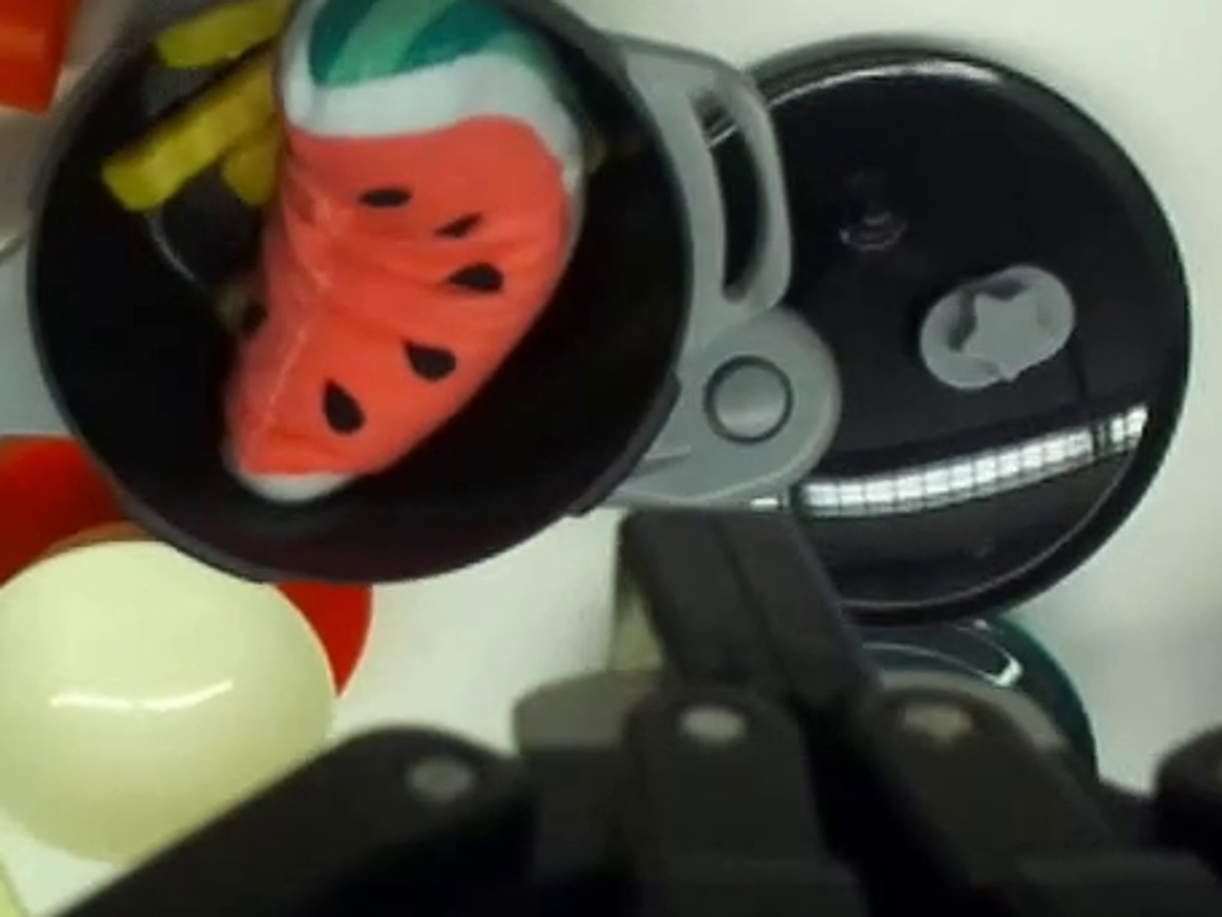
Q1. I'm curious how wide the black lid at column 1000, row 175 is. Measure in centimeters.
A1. ~7.6 centimeters

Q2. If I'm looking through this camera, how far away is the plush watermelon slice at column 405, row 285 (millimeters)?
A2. ~351 millimeters

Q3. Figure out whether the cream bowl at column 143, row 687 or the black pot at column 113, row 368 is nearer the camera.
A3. the black pot

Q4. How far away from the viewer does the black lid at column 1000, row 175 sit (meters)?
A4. ~0.397 meters

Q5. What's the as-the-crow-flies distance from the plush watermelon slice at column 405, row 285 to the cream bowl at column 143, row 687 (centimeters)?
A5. ~13.3 centimeters

